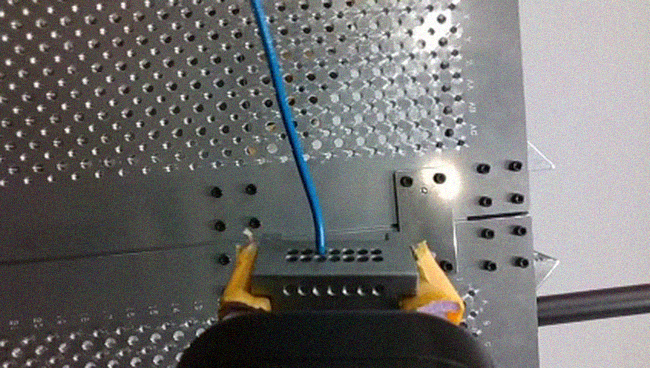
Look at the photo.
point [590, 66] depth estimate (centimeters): 44.0
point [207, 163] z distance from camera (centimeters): 40.5
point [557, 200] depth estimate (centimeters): 45.1
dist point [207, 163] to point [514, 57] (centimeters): 29.0
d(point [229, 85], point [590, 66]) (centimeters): 33.9
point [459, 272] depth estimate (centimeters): 42.9
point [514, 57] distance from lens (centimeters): 41.8
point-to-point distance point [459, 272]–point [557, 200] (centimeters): 12.3
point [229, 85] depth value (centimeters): 40.1
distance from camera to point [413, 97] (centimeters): 41.4
